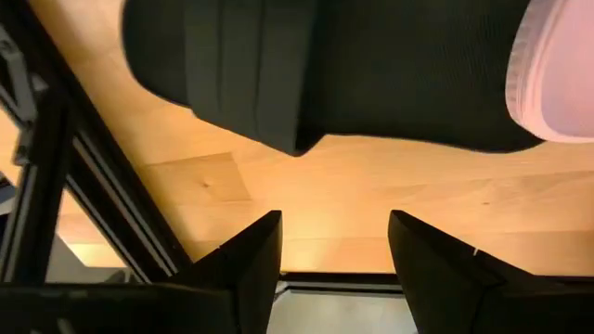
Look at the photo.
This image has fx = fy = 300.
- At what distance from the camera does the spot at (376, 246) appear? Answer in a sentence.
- The distance from the camera to the spot at (376, 246) comes out to 0.245m.
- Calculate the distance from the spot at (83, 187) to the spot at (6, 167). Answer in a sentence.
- Between the spot at (83, 187) and the spot at (6, 167), the distance is 0.137m.
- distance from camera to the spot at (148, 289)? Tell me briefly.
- The spot at (148, 289) is at a depth of 0.039m.
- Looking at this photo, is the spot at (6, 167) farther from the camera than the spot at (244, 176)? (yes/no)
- yes
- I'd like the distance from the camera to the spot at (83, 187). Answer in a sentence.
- From the viewpoint of this photo, the spot at (83, 187) is 0.284m away.
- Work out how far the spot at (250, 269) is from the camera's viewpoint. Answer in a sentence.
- The distance from the camera to the spot at (250, 269) is 0.069m.
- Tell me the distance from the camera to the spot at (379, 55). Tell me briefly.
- The spot at (379, 55) sits 0.148m from the camera.
